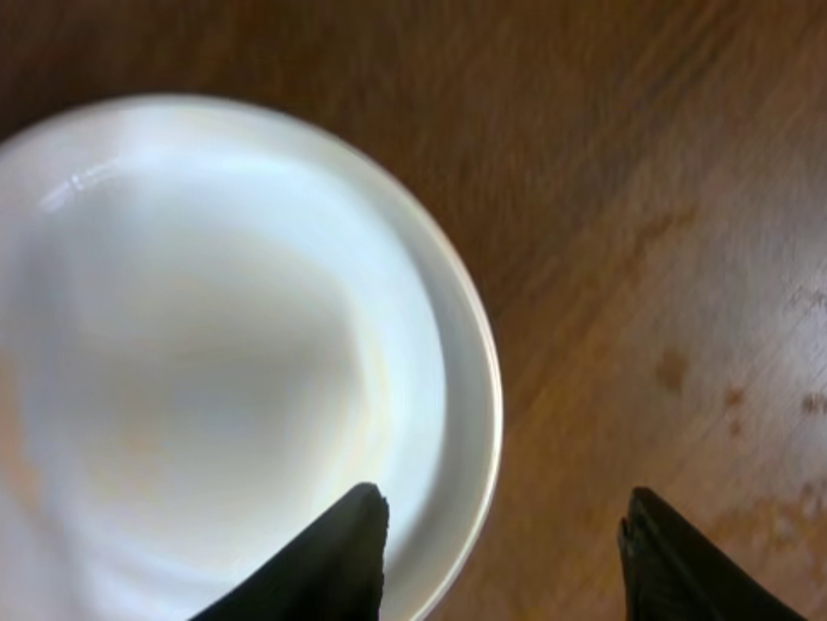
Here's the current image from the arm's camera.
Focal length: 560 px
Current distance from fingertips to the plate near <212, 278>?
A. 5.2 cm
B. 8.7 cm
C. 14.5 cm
C
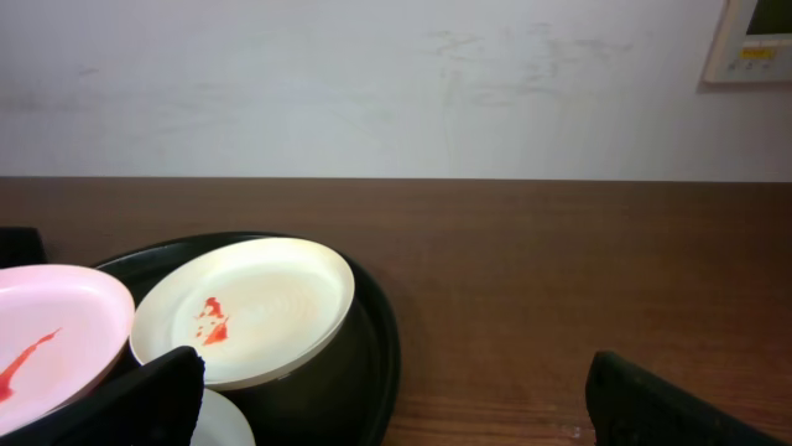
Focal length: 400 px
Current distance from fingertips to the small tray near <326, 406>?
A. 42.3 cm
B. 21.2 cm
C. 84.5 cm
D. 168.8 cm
B
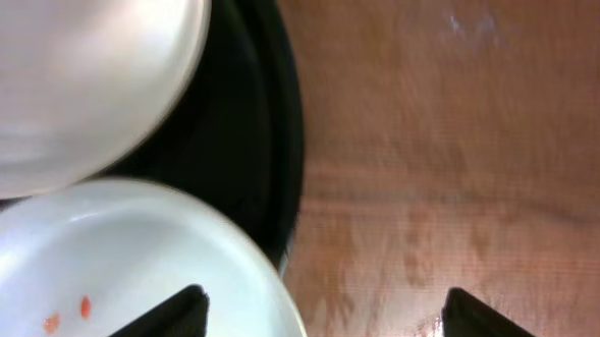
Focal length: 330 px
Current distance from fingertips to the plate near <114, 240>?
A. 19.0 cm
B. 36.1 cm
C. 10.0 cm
C
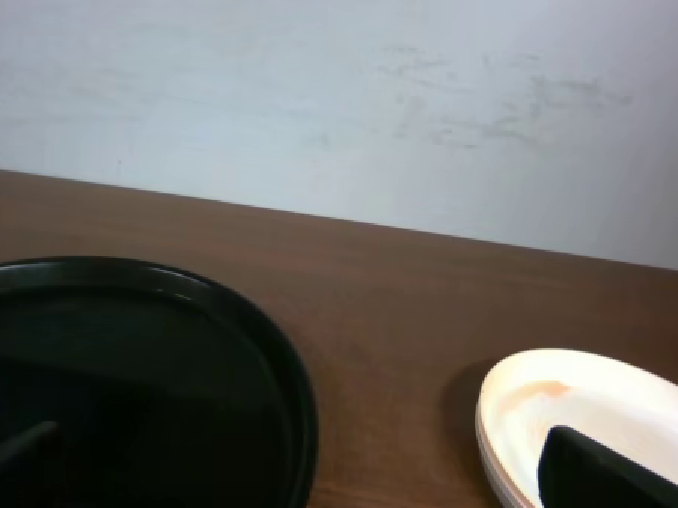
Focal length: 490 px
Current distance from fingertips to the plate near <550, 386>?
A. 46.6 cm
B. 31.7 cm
B
